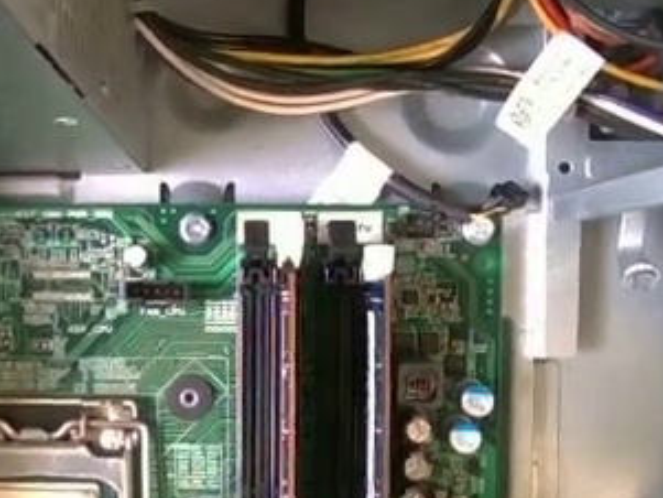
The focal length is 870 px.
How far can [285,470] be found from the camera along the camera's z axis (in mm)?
210

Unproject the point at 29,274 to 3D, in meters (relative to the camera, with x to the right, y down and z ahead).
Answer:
(-0.078, 0.006, 0.218)

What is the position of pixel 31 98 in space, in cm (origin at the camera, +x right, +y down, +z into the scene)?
(-4.7, -2.4, 13.4)

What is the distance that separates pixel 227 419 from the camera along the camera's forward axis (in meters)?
0.222

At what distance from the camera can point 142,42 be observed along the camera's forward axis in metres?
0.221

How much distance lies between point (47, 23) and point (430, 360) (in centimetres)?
14.2

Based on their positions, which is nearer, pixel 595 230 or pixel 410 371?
pixel 410 371

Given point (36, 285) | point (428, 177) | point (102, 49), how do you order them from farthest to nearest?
point (428, 177) → point (36, 285) → point (102, 49)

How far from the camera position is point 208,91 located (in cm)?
23.3

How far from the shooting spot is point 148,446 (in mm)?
215

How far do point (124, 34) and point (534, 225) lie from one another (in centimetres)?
11.7

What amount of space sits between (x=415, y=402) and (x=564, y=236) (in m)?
0.060

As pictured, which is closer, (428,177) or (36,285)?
(36,285)

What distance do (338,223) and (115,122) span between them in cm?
6.1

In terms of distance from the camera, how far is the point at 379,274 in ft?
0.674

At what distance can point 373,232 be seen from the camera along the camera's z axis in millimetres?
226

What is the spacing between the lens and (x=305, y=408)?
212mm

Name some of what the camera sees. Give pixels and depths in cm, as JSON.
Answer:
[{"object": "green motherboard", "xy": [78, 320], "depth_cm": 21.8}]
